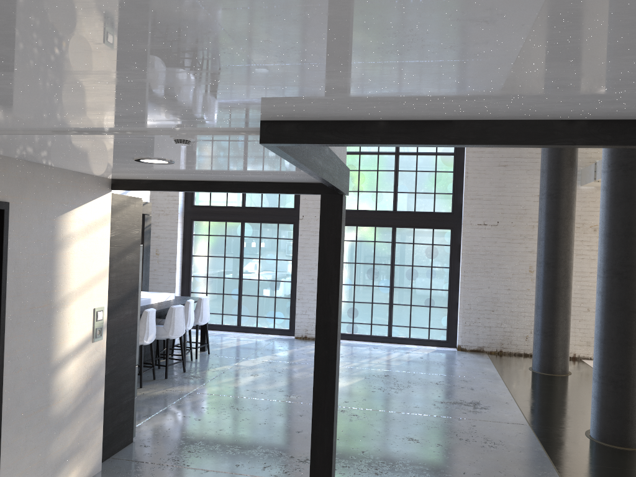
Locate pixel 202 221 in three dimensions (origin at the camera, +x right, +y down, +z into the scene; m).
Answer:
(-2.35, -0.52, 11.22)

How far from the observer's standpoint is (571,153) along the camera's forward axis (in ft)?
27.2

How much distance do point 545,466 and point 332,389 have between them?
2.27m

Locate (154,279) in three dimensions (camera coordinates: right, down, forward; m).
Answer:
(-3.28, 0.66, 11.08)

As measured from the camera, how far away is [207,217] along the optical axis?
11.1 meters

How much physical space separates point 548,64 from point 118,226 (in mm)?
3953

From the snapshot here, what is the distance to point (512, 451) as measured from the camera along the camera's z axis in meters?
5.07

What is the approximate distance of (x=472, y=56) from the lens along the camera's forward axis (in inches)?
48.6

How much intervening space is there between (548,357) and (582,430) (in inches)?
106

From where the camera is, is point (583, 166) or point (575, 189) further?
point (583, 166)

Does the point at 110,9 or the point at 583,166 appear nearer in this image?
the point at 110,9

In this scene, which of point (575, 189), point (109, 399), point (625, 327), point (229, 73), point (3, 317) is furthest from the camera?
point (575, 189)

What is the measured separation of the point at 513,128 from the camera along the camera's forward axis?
5.97 ft

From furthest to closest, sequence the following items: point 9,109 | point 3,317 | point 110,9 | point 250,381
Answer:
point 250,381
point 3,317
point 9,109
point 110,9

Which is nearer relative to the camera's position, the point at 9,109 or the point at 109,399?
the point at 9,109

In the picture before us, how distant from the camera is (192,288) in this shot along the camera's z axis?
11.3 meters

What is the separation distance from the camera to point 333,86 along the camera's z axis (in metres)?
1.51

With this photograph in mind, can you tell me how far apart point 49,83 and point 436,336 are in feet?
31.1

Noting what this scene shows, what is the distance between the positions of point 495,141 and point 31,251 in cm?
291

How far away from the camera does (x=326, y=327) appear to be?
12.6 ft

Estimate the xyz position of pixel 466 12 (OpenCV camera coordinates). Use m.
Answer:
(0.27, -0.43, 1.01)

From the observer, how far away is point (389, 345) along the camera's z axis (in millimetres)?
10237

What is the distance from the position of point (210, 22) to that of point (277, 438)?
464 cm
